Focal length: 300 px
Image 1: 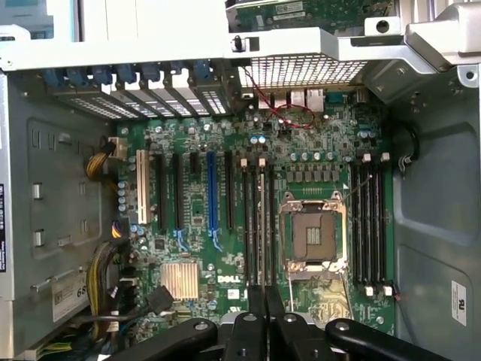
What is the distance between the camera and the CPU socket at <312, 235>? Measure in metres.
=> I'd estimate 0.344 m.
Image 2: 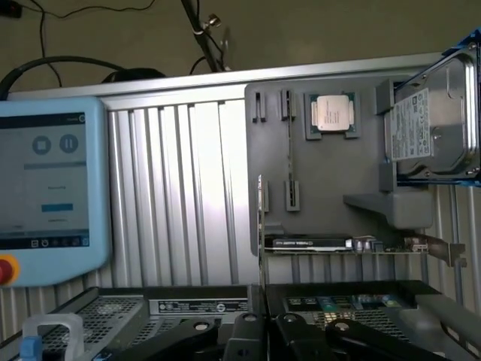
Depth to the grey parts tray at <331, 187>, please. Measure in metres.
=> Looks like 0.365 m.
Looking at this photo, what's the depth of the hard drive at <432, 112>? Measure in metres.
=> It's 0.258 m away.
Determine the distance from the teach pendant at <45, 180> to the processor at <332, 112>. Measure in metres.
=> Roughly 0.359 m in a straight line.
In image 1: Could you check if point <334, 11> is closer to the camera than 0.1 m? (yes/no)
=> no
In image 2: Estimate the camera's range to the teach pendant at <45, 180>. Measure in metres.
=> That's 0.360 m.
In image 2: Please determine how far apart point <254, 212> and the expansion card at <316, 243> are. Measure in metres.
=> About 0.099 m.
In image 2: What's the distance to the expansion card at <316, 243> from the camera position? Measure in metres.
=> Maybe 0.294 m.
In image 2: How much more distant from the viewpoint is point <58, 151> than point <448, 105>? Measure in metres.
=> Something like 0.123 m.
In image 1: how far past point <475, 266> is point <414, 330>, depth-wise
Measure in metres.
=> 0.089 m farther.
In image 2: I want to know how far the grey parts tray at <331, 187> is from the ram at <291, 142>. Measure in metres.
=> Just about 0.075 m.
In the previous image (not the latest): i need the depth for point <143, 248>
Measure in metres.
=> The depth is 0.358 m.
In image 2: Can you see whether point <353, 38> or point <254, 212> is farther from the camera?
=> Point <353, 38> is deeper.
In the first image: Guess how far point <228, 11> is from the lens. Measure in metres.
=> It's about 0.298 m away.
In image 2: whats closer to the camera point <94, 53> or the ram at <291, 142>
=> The ram at <291, 142> is nearer.
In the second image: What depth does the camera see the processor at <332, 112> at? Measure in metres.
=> Maybe 0.351 m.
